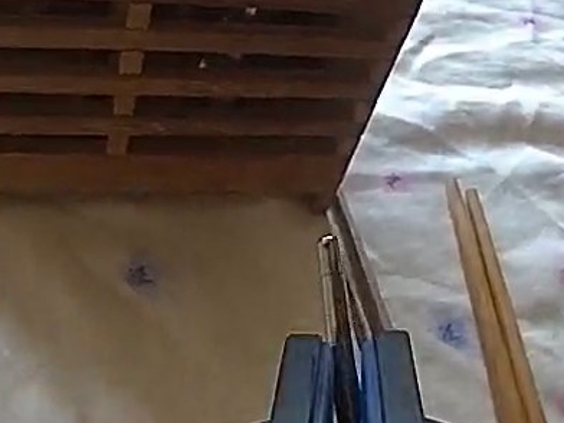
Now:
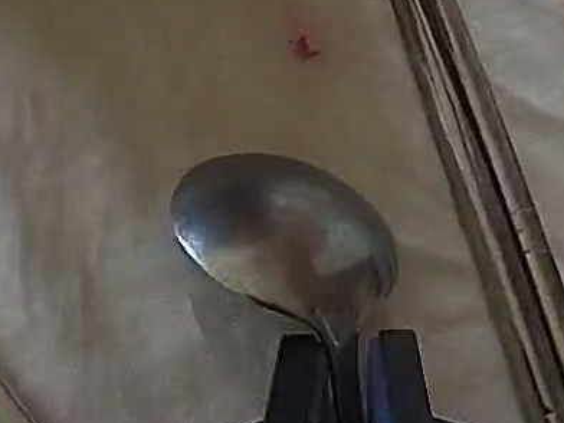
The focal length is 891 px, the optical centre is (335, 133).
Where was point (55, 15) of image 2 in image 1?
[151, 384]
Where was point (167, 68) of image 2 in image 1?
out of view
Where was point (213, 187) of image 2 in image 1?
out of view
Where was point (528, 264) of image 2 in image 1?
out of view
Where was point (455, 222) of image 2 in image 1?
out of view
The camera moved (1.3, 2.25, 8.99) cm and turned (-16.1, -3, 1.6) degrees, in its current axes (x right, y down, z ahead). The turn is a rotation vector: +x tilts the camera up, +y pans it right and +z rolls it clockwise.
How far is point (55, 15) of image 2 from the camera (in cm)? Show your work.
Match in image 1: (151, 384)
Lens distortion: too large to triangulate
Estimated depth ~ 14.9 cm
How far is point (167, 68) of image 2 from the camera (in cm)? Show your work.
Match in image 1: out of view, so can't triangulate
Estimated depth ~ 14.9 cm
